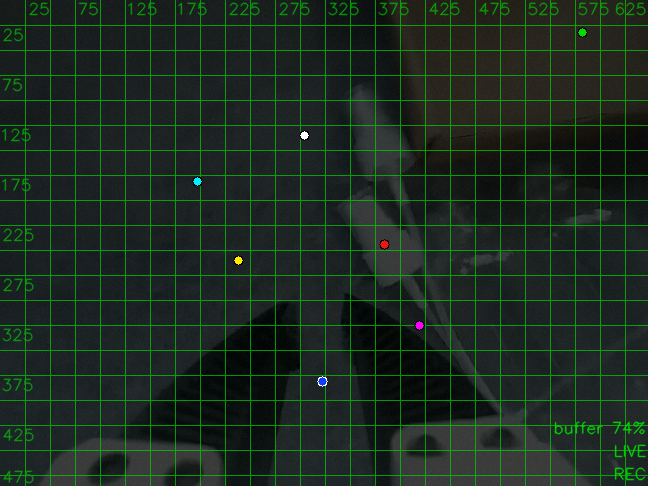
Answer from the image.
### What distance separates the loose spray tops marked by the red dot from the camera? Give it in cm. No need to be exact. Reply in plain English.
Its depth is about 19 cm.

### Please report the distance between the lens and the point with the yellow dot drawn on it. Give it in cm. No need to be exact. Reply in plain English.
Depth: 22 cm.

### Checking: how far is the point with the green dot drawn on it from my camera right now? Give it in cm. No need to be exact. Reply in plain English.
The depth is 21 cm.

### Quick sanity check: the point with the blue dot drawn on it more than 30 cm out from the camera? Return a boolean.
false

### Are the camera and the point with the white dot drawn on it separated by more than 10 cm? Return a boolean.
true

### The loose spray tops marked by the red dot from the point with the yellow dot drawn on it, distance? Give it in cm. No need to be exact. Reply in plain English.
Around 7 cm, point to point.

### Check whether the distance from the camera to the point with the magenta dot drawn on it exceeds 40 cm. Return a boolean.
false

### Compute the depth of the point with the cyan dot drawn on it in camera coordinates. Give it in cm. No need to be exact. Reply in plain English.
22 cm from the camera.

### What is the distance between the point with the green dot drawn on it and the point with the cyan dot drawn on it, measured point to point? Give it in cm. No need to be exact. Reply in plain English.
Estimated: 19 cm.

